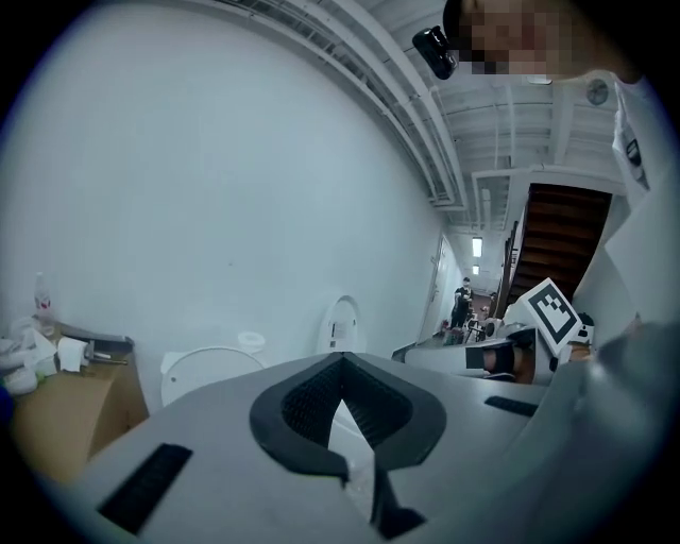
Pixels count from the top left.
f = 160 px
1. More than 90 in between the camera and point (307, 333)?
no
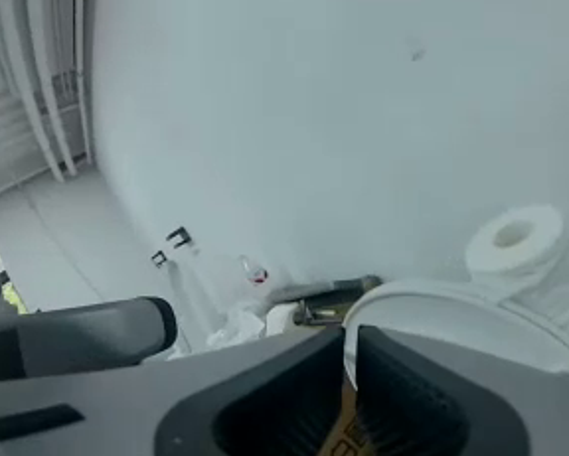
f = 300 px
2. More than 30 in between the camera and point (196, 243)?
yes
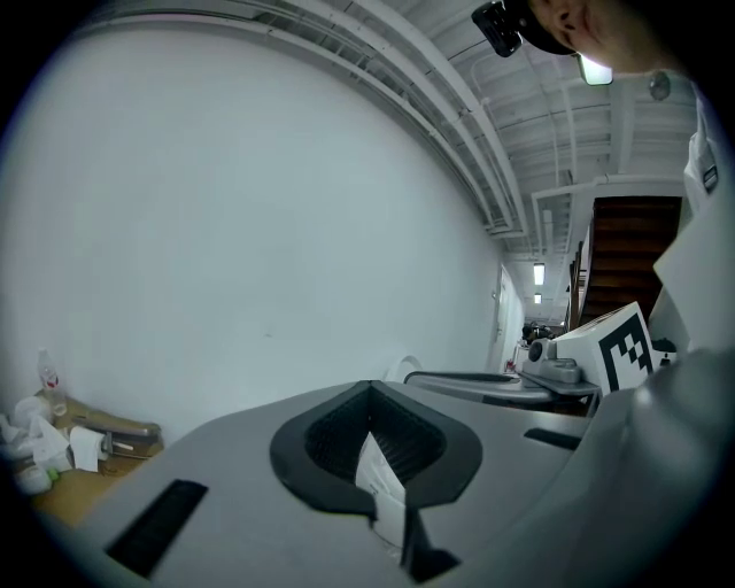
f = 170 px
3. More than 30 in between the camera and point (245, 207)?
no
